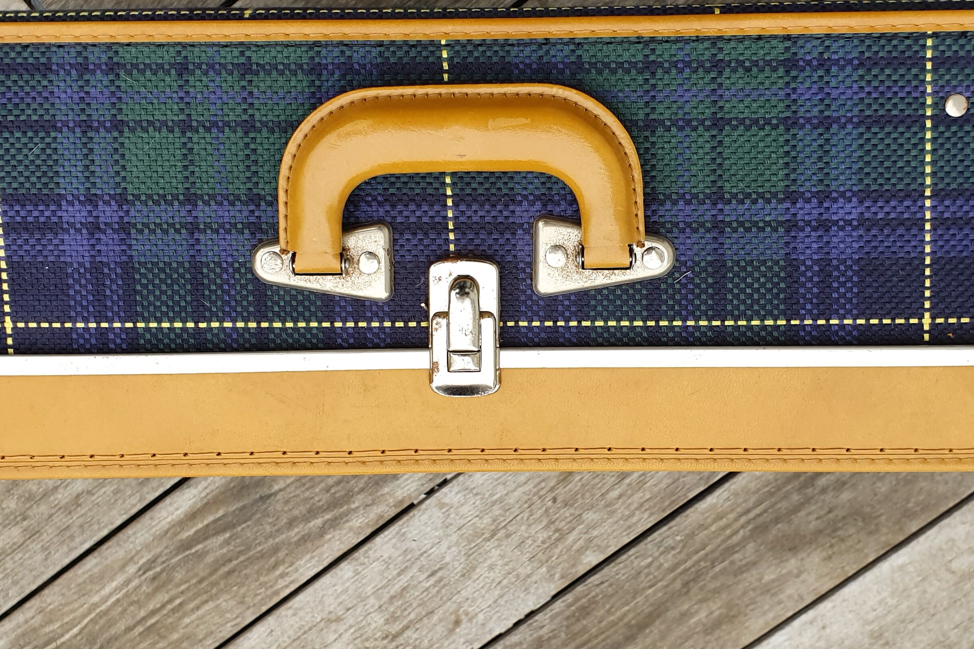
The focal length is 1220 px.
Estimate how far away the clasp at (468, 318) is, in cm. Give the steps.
Edge pixels: (464, 258), (463, 395)
Actual span ≈ 4.7 cm
Span in the image = √((464 - 463)² + (395 - 258)²) = 137 px
Distance from the camera = focal length × actual span / span in the image = 1220 × 4.7 / 137 = 41.9 cm
